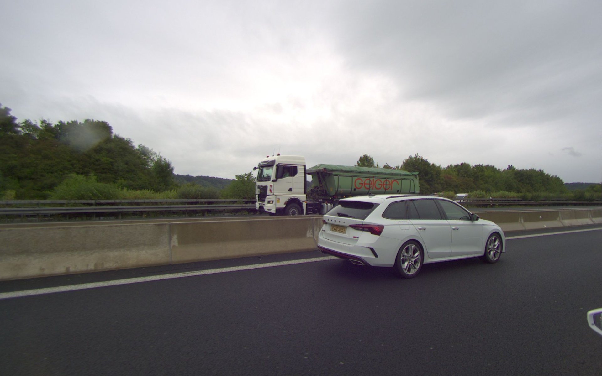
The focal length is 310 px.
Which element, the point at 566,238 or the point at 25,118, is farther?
the point at 25,118

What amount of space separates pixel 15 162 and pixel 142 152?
18.1 metres

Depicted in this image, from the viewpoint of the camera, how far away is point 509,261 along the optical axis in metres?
6.71

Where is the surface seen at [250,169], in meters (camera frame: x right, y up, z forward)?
(-4.05, 1.54, 23.69)

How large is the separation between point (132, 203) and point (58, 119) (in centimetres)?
3715

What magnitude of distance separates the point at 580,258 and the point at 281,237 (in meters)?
7.13

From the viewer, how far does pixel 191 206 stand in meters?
21.5

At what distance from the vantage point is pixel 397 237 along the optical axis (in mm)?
5361

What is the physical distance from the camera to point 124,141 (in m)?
45.7

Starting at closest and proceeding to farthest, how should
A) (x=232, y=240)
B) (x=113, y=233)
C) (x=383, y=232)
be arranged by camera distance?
(x=383, y=232) → (x=113, y=233) → (x=232, y=240)

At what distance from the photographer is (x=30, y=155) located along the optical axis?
3615 centimetres

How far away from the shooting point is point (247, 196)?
23659 millimetres

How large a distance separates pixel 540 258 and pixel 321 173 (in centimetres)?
1236

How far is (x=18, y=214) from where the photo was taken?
18.9 m

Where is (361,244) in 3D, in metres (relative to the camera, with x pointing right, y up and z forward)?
(0.93, -0.84, 4.97)

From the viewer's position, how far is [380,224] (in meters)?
5.20

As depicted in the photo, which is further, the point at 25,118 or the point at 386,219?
the point at 25,118

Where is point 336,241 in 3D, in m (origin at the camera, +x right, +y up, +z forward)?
(0.52, -0.75, 4.76)

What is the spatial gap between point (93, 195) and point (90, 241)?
15.8 meters

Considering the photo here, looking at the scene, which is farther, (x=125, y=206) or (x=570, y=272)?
(x=125, y=206)

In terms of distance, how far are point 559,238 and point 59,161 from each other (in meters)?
46.4

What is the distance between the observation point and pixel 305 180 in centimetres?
1782

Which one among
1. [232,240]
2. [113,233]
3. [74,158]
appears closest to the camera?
[113,233]
